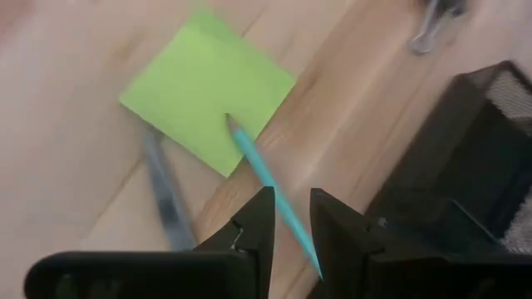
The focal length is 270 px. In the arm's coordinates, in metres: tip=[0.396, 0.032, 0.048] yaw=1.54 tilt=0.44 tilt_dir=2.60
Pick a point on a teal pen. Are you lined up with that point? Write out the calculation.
Teal pen: at (266, 179)
Spot straight below the gripper: (262, 183)
Error right in the image ≈ 0.002 m
Error up in the image ≈ 0.002 m
Image right, in the arm's axes = (cos(yaw), sin(yaw)) = (cos(1.54), sin(1.54)) = (0.031, 1.000)
Image up, in the arm's axes = (-sin(yaw), cos(yaw)) = (-1.000, 0.031)
Move = error right × image right + error up × image up = 0.002 × (0.031, 1.000) + 0.002 × (-1.000, 0.031) = (-0.002, 0.002) m
Goal = tip + move = (0.396, 0.032) + (-0.002, 0.002) = (0.394, 0.034) m
Length of the move = √((-0.002)² + 0.002²) = 0.003 m
Lined up (within 0.02 m)? 0.003 < 0.02, so yes
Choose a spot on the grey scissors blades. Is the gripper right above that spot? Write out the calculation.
Grey scissors blades: at (162, 199)
Spot straight below the gripper: (262, 183)
Error right in the image ≈ -0.059 m
Error up in the image ≈ -0.009 m
Image right, in the arm's axes = (cos(yaw), sin(yaw)) = (cos(1.54), sin(1.54)) = (0.031, 1.000)
Image up, in the arm's axes = (-sin(yaw), cos(yaw)) = (-1.000, 0.031)
Move = error right × image right + error up × image up = -0.059 × (0.031, 1.000) + (-0.009) × (-1.000, 0.031) = (0.007, -0.059) m
Goal = tip + move = (0.396, 0.032) + (0.007, -0.059) = (0.403, -0.027) m
Length of the move = √(0.007² + (-0.059)²) = 0.059 m
Lined up (within 0.02 m)? 0.059 ≥ 0.02, so no
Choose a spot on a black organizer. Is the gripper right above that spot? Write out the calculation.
Black organizer: at (465, 166)
Spot straight below the gripper: (262, 183)
Error right in the image ≈ 0.158 m
Error up in the image ≈ 0.009 m
Image right, in the arm's axes = (cos(yaw), sin(yaw)) = (cos(1.54), sin(1.54)) = (0.031, 1.000)
Image up, in the arm's axes = (-sin(yaw), cos(yaw)) = (-1.000, 0.031)
Move = error right × image right + error up × image up = 0.158 × (0.031, 1.000) + 0.009 × (-1.000, 0.031) = (-0.004, 0.158) m
Goal = tip + move = (0.396, 0.032) + (-0.004, 0.158) = (0.392, 0.190) m
Length of the move = √((-0.004)² + 0.158²) = 0.158 m
Lined up (within 0.02 m)? 0.158 ≥ 0.02, so no
